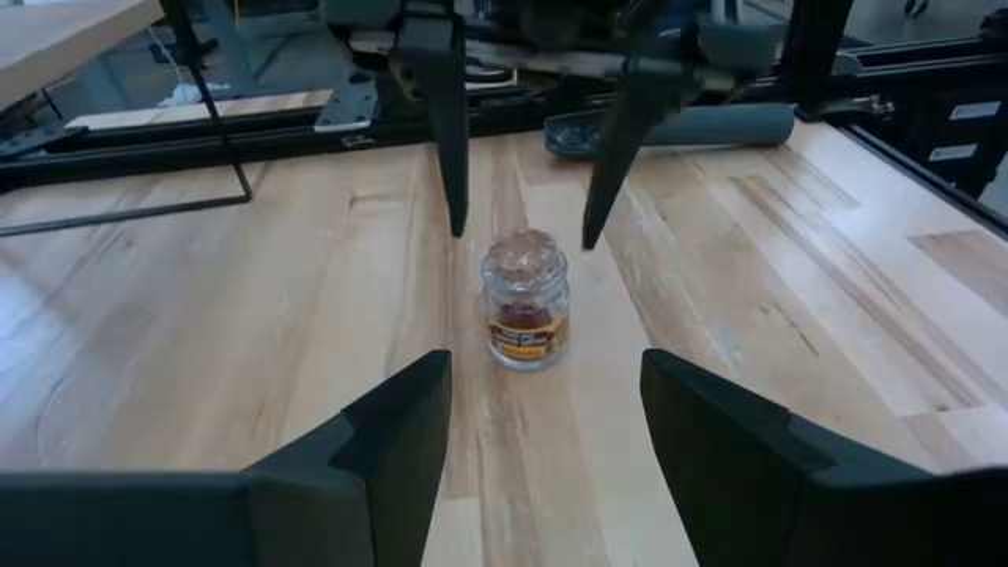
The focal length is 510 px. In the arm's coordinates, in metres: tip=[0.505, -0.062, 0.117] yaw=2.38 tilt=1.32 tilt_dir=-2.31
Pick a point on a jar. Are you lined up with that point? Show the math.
Jar: at (526, 292)
Going straight down, the gripper lands: below the picture
Error right in the picture ≈ -0.007 m
Error up in the picture ≈ 0.106 m
Picture right, in the arm's axes = (cos(yaw), sin(yaw)) = (cos(2.38), sin(2.38)) = (-0.724, 0.690)
Picture up, in the arm's axes = (-sin(yaw), cos(yaw)) = (-0.690, -0.724)
Move = error right · picture right + error up · picture up = -0.007 · (-0.724, 0.690) + 0.106 · (-0.690, -0.724) = (-0.068, -0.082) m
Target = tip + move = (0.505, -0.062) + (-0.068, -0.082) = (0.437, -0.144) m
Length of the move = √((-0.068)² + (-0.082)²) = 0.107 m
Lined up (within 0.02 m)? 0.107 ≥ 0.02, so no
